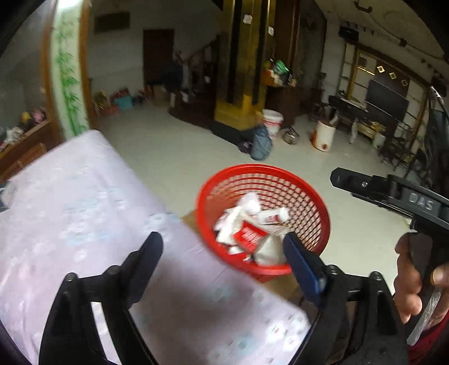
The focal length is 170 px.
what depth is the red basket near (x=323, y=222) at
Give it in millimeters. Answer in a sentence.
In camera coordinates, the red basket near (x=323, y=222) has a depth of 231 millimeters.

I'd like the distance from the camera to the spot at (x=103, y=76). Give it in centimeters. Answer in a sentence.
In this image, the depth of the spot at (x=103, y=76) is roughly 271.7 centimeters.

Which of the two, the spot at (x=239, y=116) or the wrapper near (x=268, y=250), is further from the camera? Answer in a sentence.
In this photo, of the spot at (x=239, y=116) and the wrapper near (x=268, y=250), the more distant one is the spot at (x=239, y=116).

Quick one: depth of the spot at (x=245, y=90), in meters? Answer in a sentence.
From where the picture was taken, the spot at (x=245, y=90) is about 1.649 meters away.

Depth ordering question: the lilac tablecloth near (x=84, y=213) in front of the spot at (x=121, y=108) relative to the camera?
Yes

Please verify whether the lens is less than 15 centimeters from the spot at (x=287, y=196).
No

